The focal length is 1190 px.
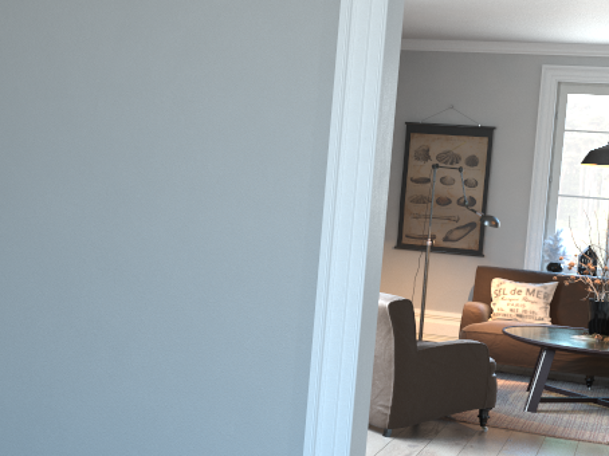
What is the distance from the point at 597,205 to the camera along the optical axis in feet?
34.1

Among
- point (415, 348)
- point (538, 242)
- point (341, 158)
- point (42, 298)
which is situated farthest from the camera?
point (538, 242)

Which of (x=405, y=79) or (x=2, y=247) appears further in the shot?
(x=405, y=79)

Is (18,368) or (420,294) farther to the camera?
(420,294)

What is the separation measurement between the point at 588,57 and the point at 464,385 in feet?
14.2

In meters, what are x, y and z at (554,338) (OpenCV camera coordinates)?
(1.66, 0.74, 8.17)

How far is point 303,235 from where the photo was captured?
3.56 m

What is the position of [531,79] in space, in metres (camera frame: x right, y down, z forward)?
(1.94, -1.27, 10.50)

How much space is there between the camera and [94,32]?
3.74 meters

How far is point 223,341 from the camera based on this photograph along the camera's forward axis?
3633 mm

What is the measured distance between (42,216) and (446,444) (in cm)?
360

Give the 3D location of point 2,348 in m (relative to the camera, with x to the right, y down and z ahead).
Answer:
(-1.00, 0.40, 3.84)

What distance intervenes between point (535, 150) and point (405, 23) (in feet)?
5.55

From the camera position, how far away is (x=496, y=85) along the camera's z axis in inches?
416

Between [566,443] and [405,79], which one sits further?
[405,79]

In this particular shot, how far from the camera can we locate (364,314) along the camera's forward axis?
3.54 meters

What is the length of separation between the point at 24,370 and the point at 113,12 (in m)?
1.19

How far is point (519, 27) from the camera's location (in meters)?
9.54

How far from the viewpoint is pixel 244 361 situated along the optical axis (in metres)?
3.62

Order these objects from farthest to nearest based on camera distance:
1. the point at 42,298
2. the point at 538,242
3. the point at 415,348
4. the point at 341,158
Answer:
1. the point at 538,242
2. the point at 415,348
3. the point at 42,298
4. the point at 341,158

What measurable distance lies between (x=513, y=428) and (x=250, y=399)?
4078 mm

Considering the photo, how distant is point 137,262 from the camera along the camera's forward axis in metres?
3.71

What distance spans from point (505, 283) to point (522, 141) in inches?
55.1
